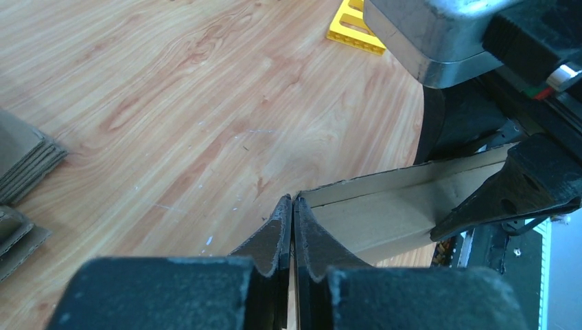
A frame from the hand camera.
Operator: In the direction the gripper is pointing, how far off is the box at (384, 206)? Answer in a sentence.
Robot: The axial distance from the jaws to the box at (384, 206) is 1.2 cm.
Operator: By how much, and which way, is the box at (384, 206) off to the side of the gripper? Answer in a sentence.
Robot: The lateral shift required before the jaws line up with the box at (384, 206) is 5.3 cm right.
